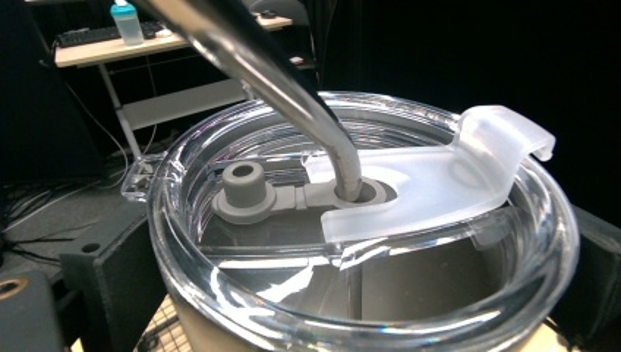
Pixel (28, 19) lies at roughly 1.203m from the camera.
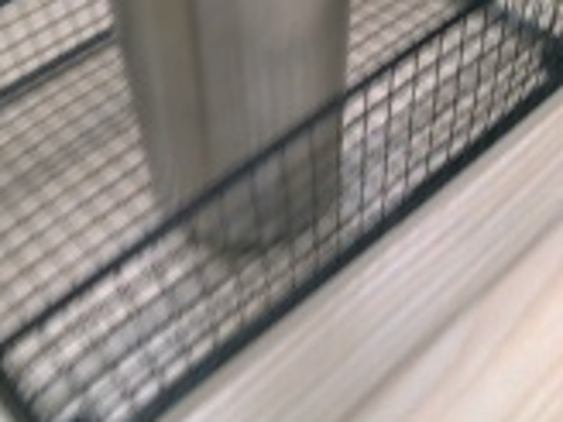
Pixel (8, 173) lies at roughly 0.370m from the camera.
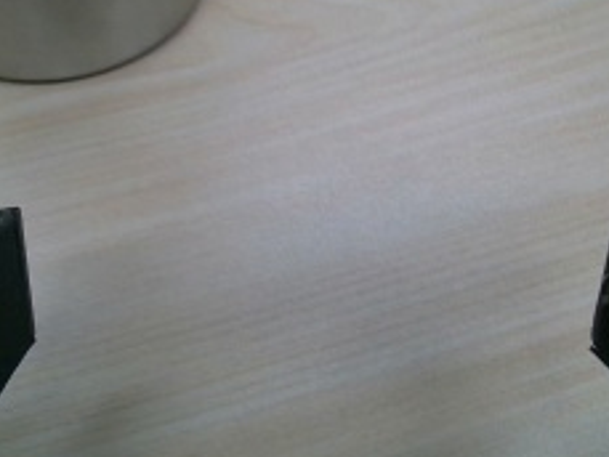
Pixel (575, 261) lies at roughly 0.132m from the camera.
